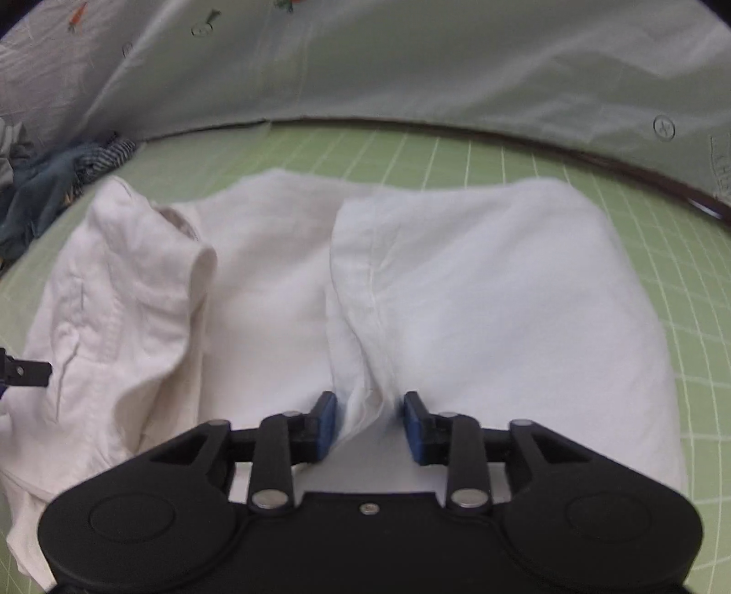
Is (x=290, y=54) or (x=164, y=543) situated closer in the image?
(x=164, y=543)

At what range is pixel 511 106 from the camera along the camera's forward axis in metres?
0.294

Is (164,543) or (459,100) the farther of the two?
(459,100)

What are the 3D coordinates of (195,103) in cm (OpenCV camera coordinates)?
(-25.3, -30.7, 36.6)

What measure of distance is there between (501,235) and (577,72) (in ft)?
0.811

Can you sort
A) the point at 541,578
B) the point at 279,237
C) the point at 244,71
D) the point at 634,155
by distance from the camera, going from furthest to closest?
the point at 244,71 → the point at 634,155 → the point at 279,237 → the point at 541,578

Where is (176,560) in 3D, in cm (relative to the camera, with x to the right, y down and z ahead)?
(-3.0, 3.6, 3.5)

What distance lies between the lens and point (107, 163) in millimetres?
455

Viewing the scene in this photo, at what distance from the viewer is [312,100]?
13.93 inches

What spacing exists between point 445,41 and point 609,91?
0.589ft

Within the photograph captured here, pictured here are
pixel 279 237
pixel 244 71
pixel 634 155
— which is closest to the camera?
pixel 279 237

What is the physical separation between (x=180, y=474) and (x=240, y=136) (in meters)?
0.485

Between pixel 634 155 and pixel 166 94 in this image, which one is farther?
pixel 166 94

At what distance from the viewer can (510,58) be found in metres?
0.251

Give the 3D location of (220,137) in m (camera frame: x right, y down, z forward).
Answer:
(-0.226, -0.268, 0.416)

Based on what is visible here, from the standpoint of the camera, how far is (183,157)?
1.448 ft

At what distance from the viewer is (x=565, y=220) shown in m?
0.186

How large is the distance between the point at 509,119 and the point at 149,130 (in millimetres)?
526

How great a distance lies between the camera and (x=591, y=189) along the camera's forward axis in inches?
11.85

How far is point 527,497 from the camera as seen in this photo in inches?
2.08

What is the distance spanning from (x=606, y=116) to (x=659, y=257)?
15.9cm

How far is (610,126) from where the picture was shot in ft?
0.849

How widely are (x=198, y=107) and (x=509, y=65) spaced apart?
40.7 centimetres
